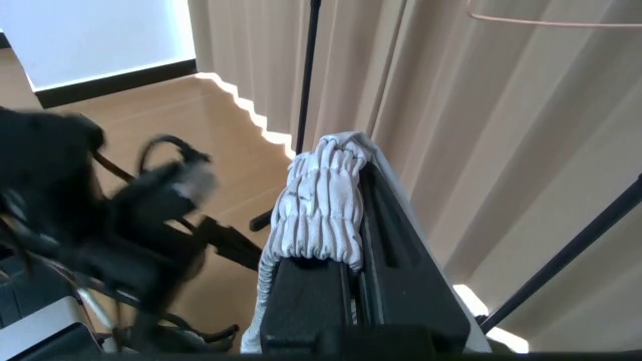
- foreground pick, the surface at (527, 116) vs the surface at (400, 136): the surface at (527, 116)
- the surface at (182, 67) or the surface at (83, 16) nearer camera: the surface at (83, 16)
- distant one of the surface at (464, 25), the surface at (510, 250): the surface at (510, 250)
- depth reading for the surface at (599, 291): 74 centimetres
